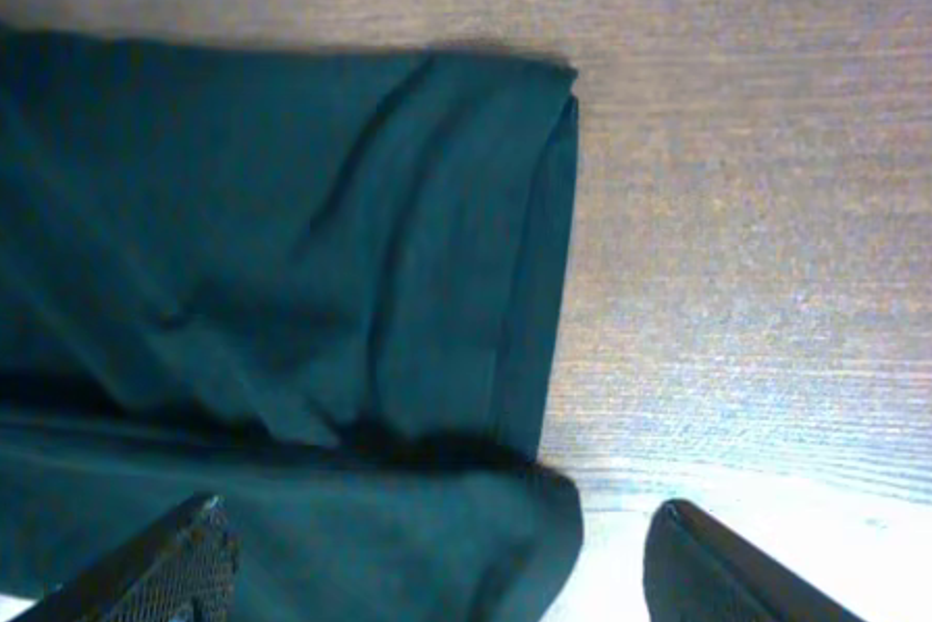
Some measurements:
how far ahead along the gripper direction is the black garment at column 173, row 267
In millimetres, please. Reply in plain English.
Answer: The remaining forward travel before the fingers are even with the black garment at column 173, row 267 is 227 millimetres.
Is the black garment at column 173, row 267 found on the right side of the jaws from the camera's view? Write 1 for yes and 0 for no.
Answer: 0
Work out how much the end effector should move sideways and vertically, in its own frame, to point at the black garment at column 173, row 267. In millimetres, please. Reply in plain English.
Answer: Aligning the claw with the black garment at column 173, row 267 in the gripper's frame takes 129 millimetres left and 56 millimetres down.
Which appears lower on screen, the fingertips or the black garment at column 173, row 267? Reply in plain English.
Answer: The fingertips are lower in the photo.
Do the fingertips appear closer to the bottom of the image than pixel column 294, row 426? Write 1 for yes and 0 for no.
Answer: 1.
